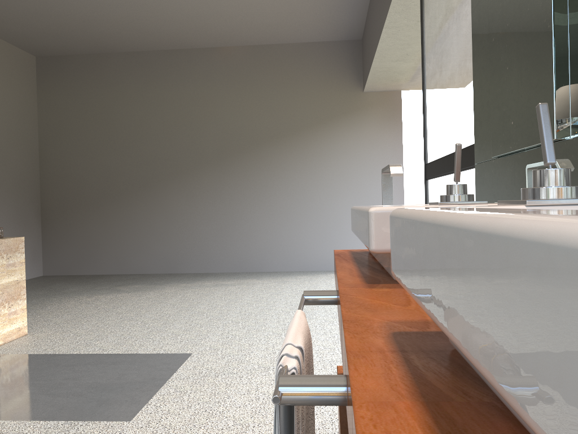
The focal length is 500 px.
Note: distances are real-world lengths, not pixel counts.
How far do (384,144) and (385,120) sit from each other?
308 mm

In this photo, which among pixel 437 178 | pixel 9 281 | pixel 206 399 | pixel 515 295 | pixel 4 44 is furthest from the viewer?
pixel 4 44

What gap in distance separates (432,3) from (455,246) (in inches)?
271

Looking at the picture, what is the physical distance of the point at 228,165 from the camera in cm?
666

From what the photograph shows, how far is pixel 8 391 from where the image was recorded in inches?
95.6

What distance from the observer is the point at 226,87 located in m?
6.65

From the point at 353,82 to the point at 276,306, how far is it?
346cm

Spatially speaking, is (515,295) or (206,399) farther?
(206,399)

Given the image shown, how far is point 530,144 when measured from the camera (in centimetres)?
114

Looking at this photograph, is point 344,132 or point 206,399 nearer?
point 206,399

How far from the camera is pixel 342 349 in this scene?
688 mm

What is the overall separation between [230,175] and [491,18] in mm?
5451

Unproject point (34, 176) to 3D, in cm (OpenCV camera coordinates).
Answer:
(-343, -48, 674)

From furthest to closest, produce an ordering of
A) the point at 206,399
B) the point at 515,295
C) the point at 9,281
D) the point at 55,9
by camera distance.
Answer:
the point at 55,9 → the point at 9,281 → the point at 206,399 → the point at 515,295

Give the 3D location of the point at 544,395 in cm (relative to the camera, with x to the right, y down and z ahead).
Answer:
(9, 7, 18)

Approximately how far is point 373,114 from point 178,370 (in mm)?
4684

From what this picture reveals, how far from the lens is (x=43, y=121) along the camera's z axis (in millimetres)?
6855

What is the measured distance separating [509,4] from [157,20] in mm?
5142

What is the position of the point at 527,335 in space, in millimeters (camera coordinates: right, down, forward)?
(92, 47, 192)

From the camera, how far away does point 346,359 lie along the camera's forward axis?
20.2 inches

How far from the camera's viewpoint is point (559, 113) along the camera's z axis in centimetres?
101

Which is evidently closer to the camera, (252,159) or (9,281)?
(9,281)

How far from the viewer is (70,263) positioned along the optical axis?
6.85 m
